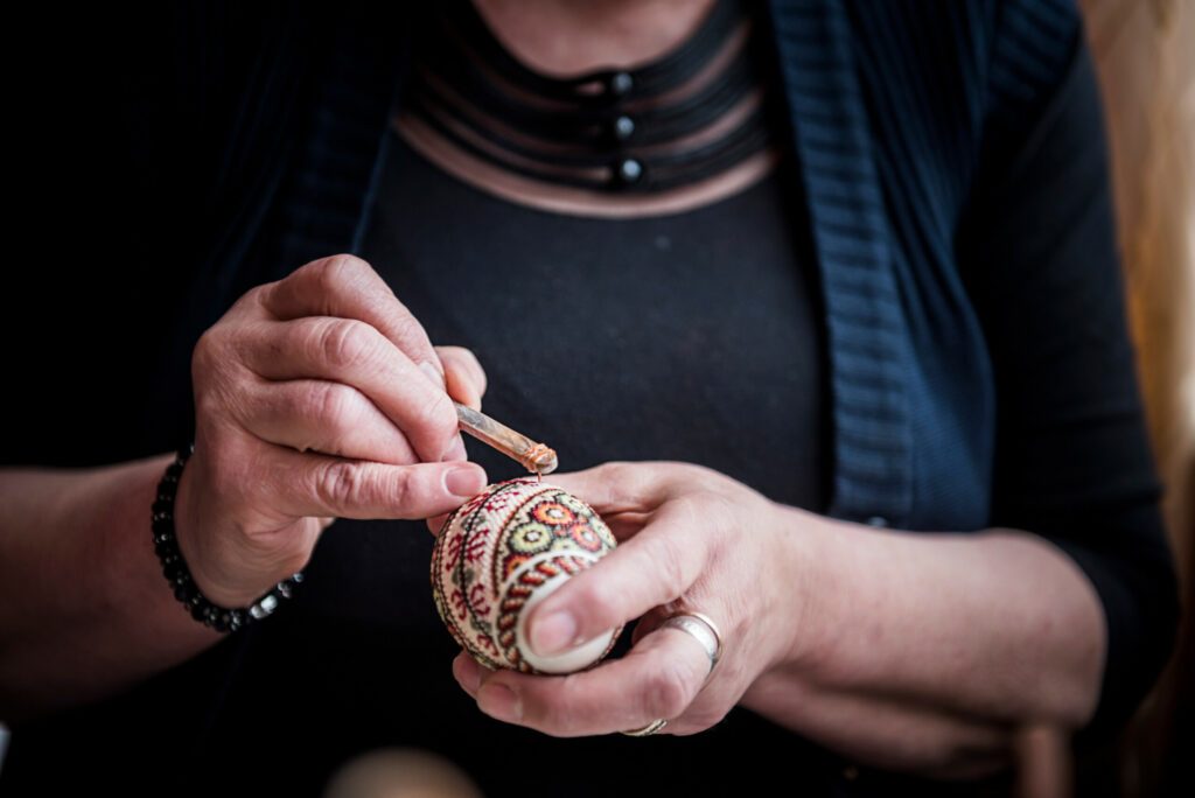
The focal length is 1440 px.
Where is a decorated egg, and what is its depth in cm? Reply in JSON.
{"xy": [515, 569], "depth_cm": 35.5}
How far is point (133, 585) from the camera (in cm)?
42.4
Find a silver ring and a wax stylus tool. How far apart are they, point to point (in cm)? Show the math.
Silver ring: pixel (699, 635), depth ≈ 34.7 cm
Wax stylus tool: pixel (507, 441), depth ≈ 37.8 cm
Difference across the image ≈ 6.7 cm
Depth difference = 37.8 - 34.7 = 3.1 cm
Straight-line distance = √(difference across the image² + depth difference²) = √(6.7² + 3.1²) = 7.4 cm
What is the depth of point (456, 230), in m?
0.453
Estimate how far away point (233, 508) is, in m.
0.370
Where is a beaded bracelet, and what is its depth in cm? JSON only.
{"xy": [183, 572], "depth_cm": 40.6}
